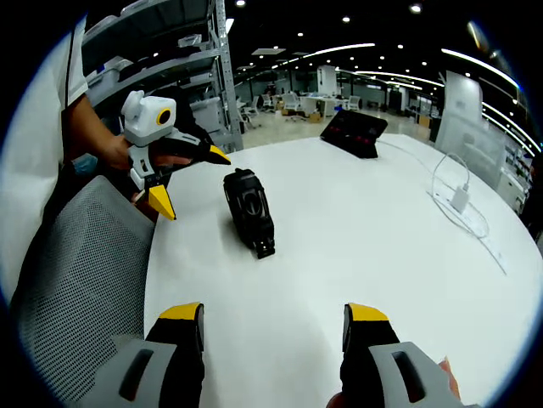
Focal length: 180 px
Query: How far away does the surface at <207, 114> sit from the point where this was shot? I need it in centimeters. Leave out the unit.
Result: 102.1
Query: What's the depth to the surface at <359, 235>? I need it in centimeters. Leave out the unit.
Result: 22.7
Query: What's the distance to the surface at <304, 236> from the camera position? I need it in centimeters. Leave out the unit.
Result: 23.4
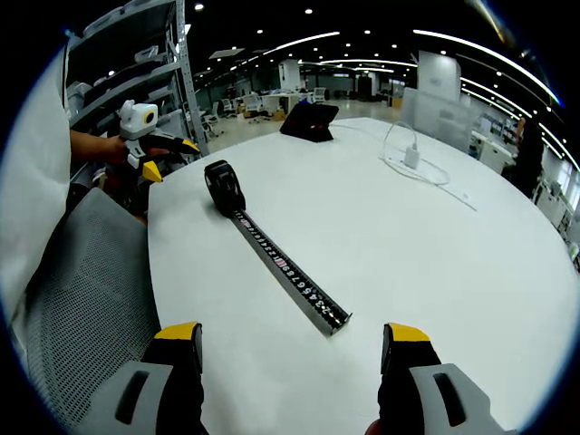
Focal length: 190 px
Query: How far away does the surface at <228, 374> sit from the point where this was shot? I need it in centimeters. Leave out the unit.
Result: 13.8
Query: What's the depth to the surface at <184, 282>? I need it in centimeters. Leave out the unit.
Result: 21.7
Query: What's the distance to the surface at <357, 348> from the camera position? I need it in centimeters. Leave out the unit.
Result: 15.1
